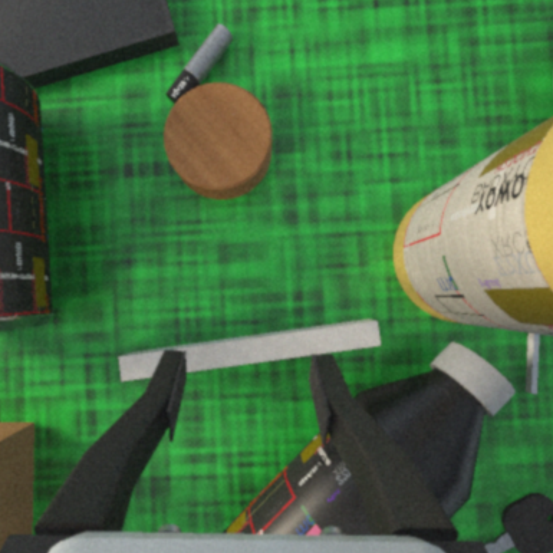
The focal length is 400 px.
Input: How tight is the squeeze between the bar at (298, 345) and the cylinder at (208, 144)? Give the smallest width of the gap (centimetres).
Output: 7
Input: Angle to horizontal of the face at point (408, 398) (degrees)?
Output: 60
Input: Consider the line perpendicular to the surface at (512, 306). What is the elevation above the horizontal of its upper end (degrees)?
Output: 0
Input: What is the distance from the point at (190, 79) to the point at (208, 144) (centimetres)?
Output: 4
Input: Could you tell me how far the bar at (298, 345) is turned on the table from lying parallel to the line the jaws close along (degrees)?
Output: 10
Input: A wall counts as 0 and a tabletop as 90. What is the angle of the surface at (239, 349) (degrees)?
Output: 89
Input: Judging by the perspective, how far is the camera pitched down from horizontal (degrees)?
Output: 87
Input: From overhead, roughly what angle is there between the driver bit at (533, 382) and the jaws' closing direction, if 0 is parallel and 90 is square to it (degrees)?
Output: 88
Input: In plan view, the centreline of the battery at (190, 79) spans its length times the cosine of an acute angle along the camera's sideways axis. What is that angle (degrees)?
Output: 53
